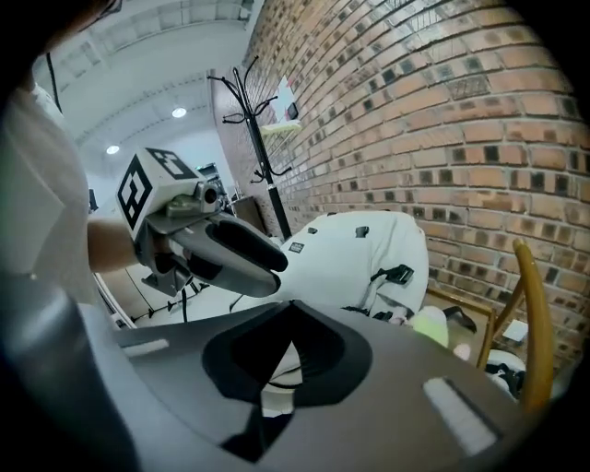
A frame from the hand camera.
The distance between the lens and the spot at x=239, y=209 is 259.4 centimeters.
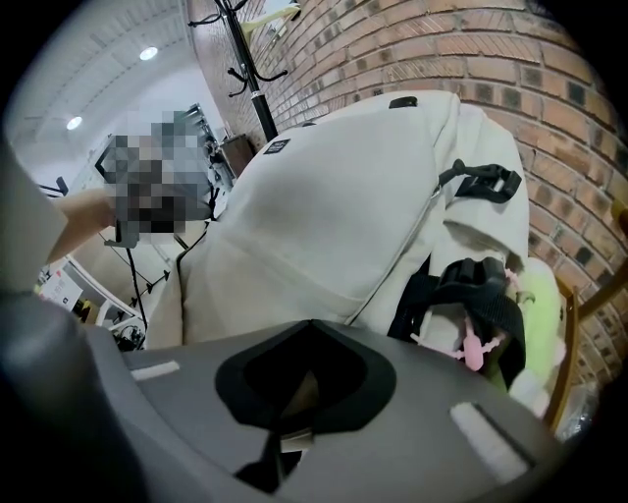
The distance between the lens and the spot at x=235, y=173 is 209.5 centimeters.
